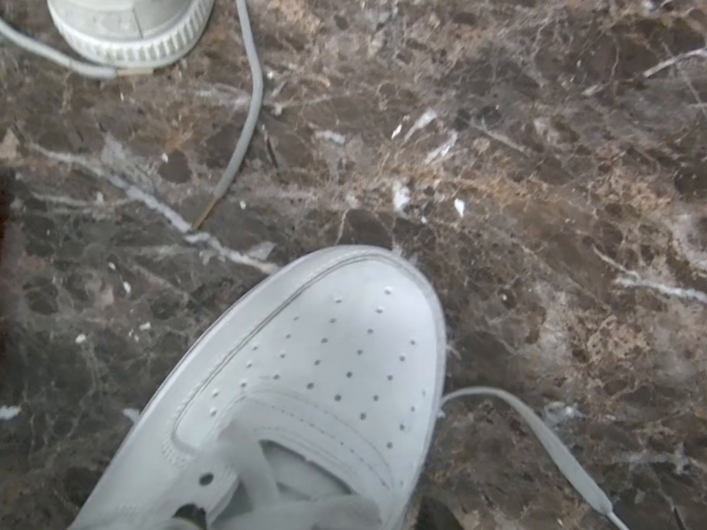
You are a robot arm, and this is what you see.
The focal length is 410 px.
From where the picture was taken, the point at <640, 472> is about 20 centimetres away.
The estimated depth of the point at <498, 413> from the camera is 19 centimetres.
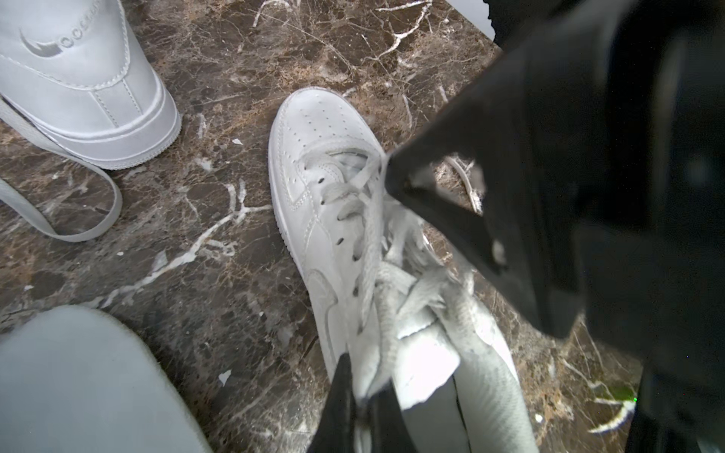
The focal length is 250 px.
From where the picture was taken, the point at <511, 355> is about 20 centimetres away.
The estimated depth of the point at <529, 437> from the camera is 8 centimetres.
